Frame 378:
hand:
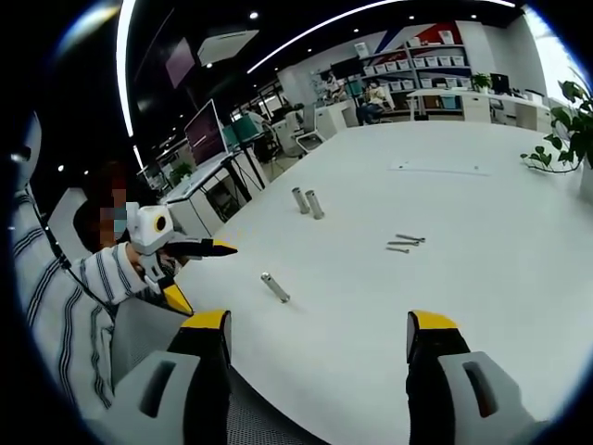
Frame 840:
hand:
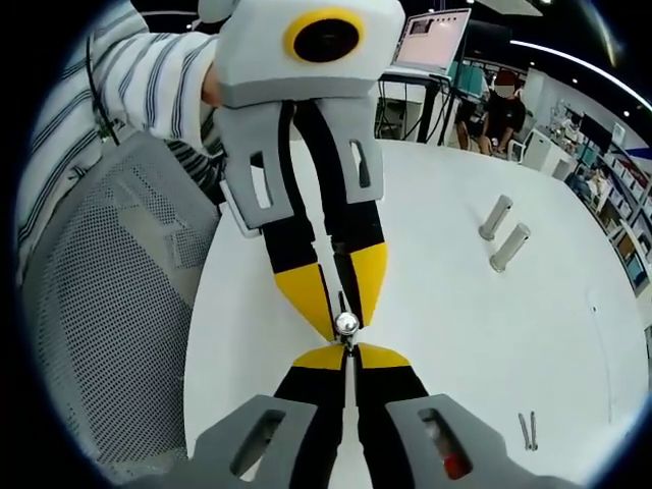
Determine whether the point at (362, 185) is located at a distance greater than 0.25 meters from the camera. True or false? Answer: false
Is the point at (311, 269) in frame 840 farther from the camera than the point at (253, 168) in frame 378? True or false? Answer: false
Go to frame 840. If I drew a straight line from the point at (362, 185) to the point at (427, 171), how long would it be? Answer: 0.30 meters
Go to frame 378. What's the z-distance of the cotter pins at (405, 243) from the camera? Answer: 0.29 meters
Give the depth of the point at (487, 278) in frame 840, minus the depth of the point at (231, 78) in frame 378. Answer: -1.22 meters
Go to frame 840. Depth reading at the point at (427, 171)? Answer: 0.35 meters
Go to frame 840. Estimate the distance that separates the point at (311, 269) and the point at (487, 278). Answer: 0.21 meters
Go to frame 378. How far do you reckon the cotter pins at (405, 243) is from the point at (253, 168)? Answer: 1.89 meters
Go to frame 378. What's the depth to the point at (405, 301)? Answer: 0.22 meters
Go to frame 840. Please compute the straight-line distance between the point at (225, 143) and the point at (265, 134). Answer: 0.02 meters
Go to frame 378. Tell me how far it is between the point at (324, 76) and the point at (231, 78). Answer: 4.29 meters
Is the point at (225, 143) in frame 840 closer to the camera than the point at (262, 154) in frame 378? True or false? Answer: true
